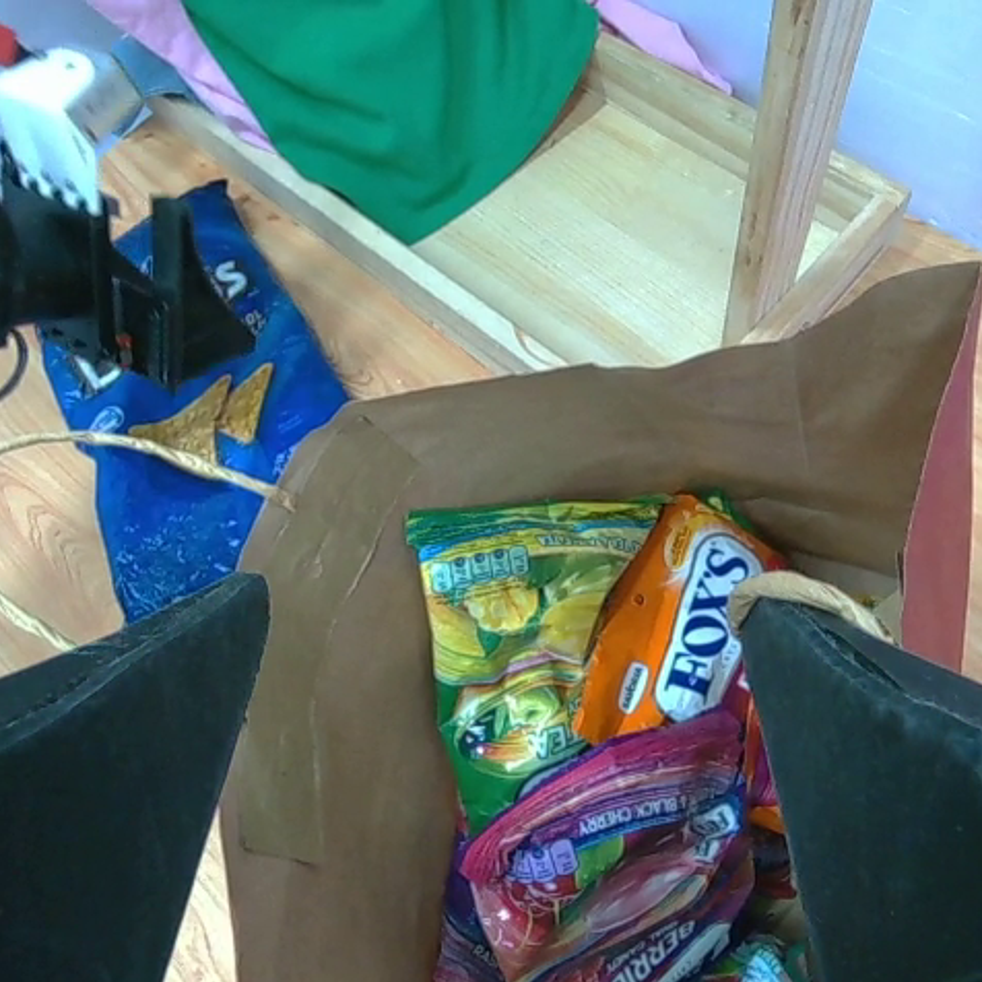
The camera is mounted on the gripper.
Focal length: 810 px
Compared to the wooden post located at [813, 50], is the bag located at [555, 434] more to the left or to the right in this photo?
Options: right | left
left
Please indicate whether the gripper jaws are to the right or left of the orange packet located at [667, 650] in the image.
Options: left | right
left
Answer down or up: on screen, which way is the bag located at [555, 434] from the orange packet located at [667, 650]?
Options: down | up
up
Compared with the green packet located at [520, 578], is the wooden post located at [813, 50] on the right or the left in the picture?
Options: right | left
right
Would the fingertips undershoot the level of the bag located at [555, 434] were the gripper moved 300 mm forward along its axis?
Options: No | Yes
No
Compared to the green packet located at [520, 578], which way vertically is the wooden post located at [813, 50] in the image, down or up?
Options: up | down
up
